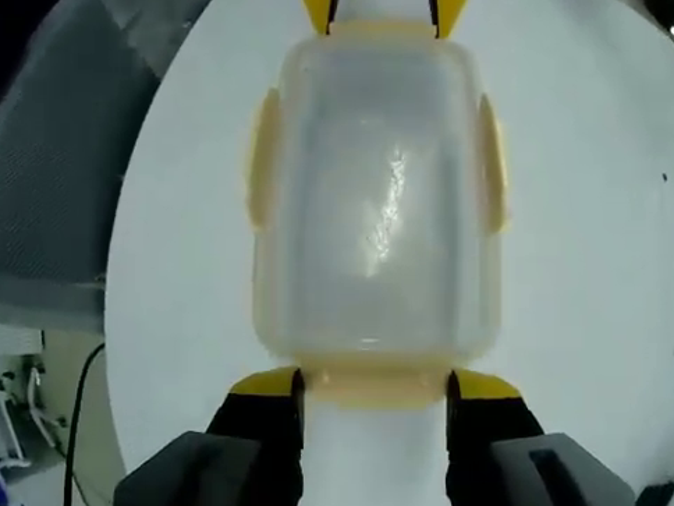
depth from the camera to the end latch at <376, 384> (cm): 11
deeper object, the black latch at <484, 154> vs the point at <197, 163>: Not in frame
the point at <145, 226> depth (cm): 21
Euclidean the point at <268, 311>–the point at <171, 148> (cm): 17
